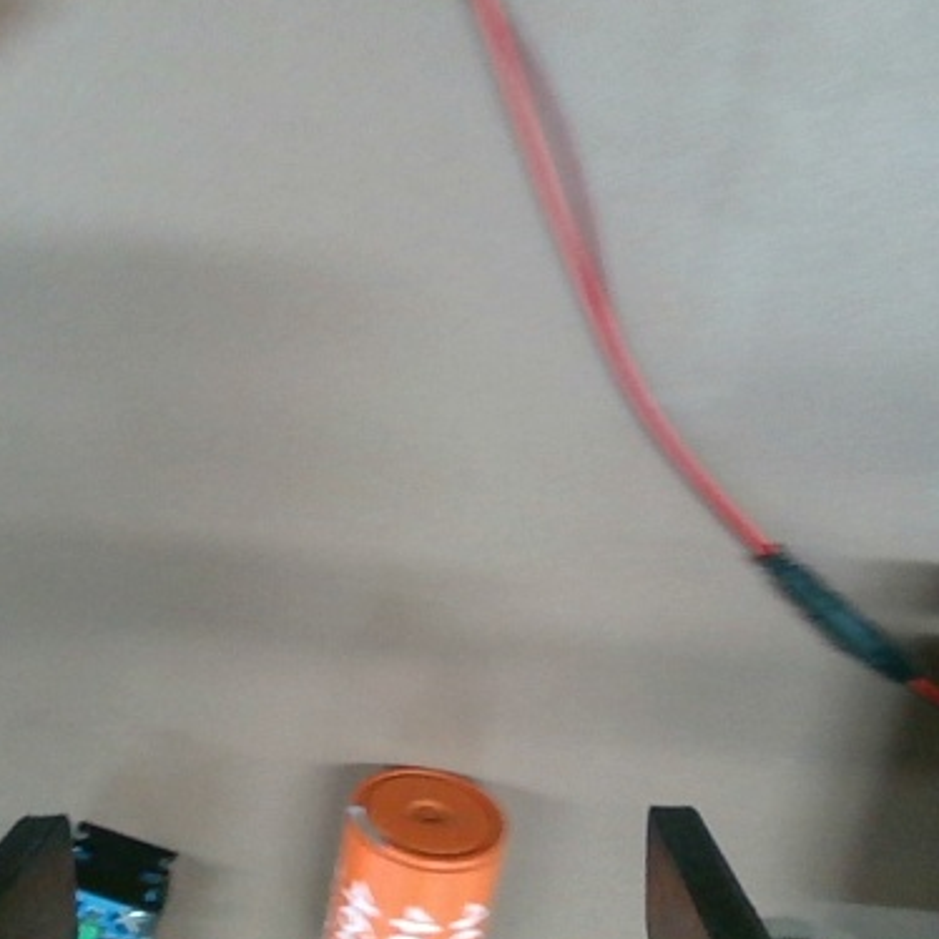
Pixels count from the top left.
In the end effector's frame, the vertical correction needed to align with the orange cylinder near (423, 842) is 0.050 meters down.
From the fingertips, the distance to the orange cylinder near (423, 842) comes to 0.110 meters.
